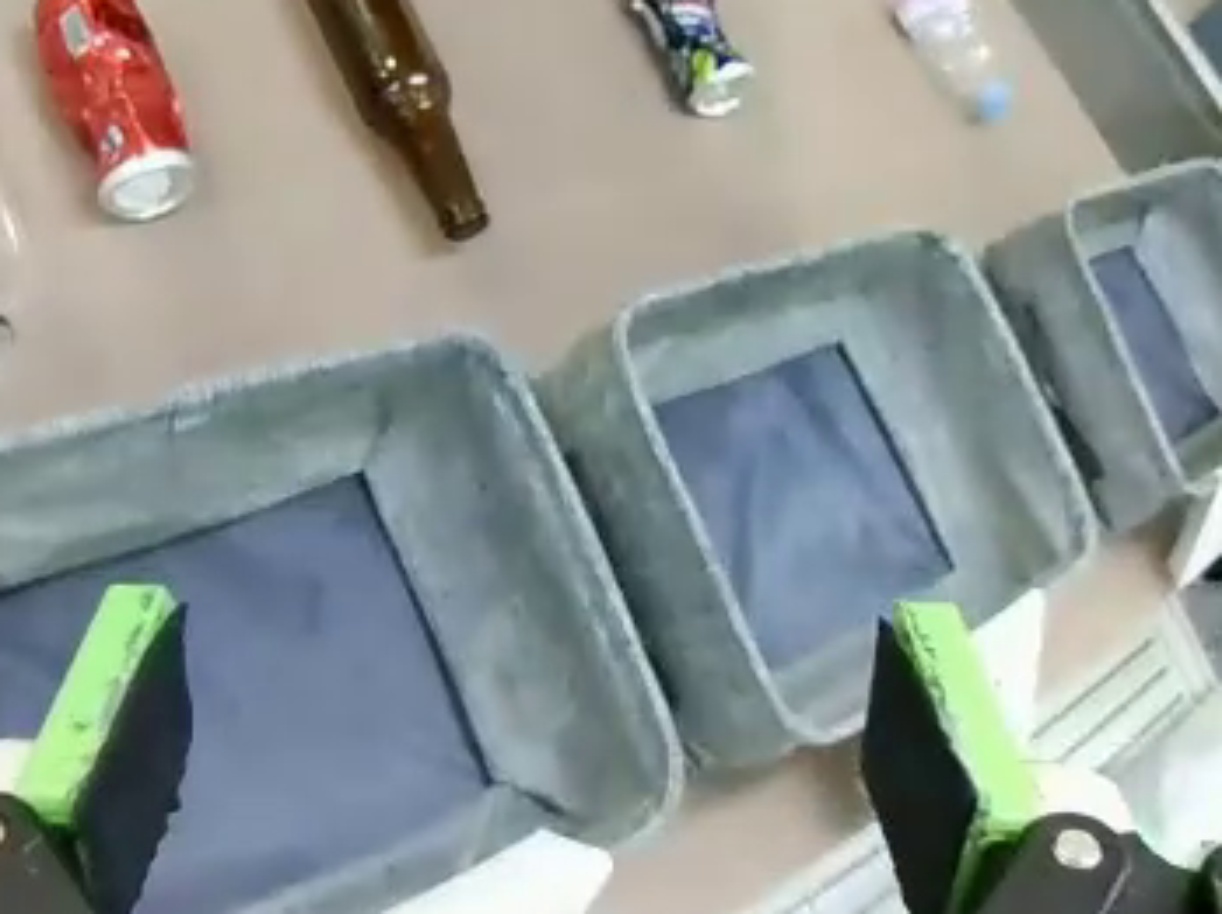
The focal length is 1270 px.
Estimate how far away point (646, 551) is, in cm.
57.0
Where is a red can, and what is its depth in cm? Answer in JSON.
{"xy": [113, 85], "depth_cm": 60.9}
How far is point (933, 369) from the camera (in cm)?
74.5
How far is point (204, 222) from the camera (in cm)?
64.6
